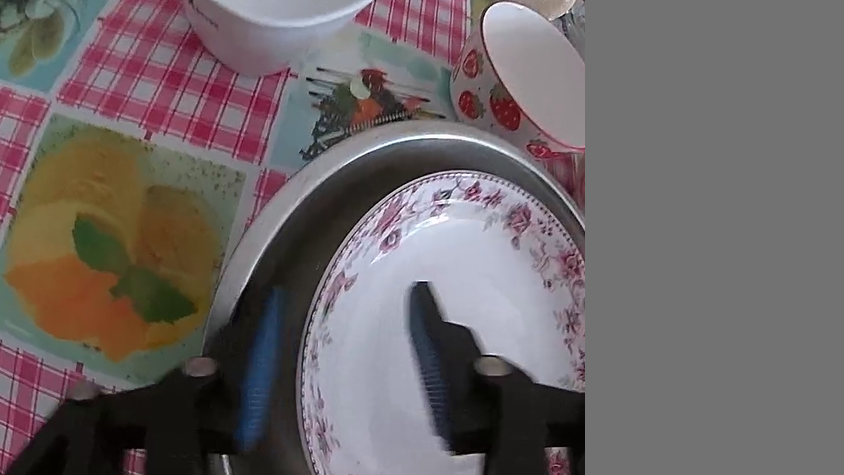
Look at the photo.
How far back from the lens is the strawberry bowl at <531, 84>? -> Maybe 22.3 cm.
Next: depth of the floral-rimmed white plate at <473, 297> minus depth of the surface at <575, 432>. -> My estimate is 11.9 cm.
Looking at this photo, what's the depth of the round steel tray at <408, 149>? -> Close to 15.0 cm.
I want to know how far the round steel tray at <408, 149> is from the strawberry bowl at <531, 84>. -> Around 15.5 cm.
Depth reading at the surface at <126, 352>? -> Maybe 16.2 cm.
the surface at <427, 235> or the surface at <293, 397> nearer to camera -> The surface at <293, 397> sits closer.
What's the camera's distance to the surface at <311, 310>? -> About 12.4 cm from the camera.
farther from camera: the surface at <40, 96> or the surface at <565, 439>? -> My answer is the surface at <40, 96>.
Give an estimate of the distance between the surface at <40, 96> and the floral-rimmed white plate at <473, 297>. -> Estimated: 24.8 cm.
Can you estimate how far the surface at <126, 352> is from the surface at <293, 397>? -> Close to 8.7 cm.
